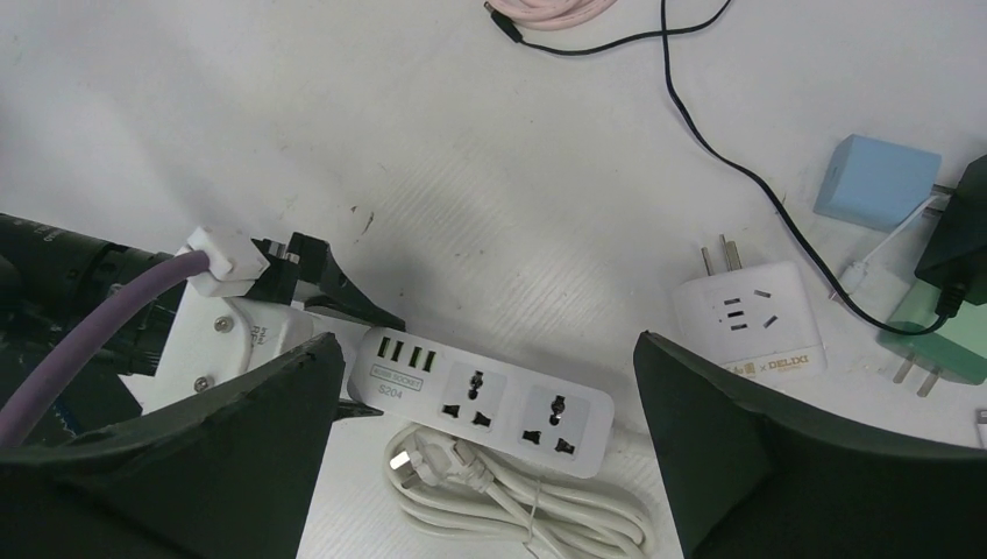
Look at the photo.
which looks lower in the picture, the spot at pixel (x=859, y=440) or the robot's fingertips The spot at pixel (x=859, y=440) is lower in the picture.
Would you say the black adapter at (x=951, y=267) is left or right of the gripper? Right, judging by the image.
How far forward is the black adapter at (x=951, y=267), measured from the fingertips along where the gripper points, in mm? I'd say 74 millimetres.
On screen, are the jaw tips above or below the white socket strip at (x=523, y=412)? The jaw tips appear above the white socket strip at (x=523, y=412) in the image.
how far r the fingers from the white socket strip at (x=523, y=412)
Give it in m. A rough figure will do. I estimate 0.13 metres.
